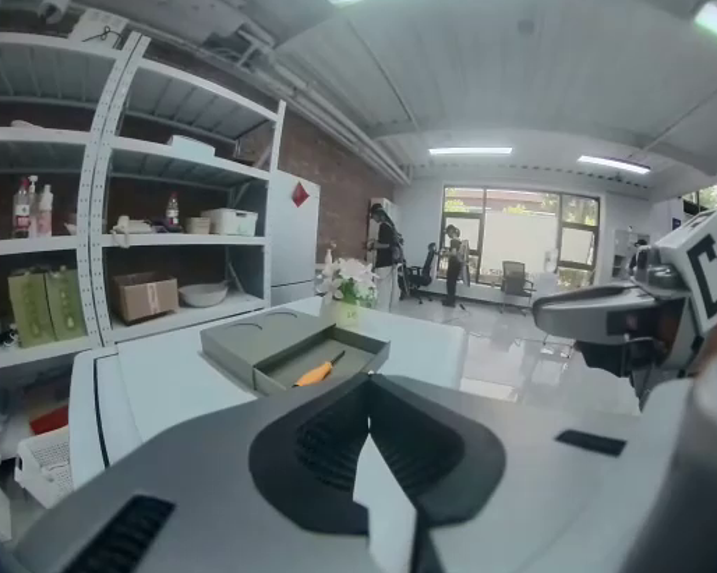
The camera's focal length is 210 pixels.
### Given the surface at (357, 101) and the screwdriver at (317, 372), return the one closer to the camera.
Should be the screwdriver at (317, 372).

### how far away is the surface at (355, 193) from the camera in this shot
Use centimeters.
It's 324 cm away.

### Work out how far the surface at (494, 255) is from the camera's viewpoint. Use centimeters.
It's 398 cm away.

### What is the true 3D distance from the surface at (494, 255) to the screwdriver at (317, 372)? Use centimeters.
Close to 475 cm.

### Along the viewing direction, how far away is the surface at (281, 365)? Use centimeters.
Around 37 cm.

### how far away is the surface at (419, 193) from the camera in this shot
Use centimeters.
The depth is 445 cm.

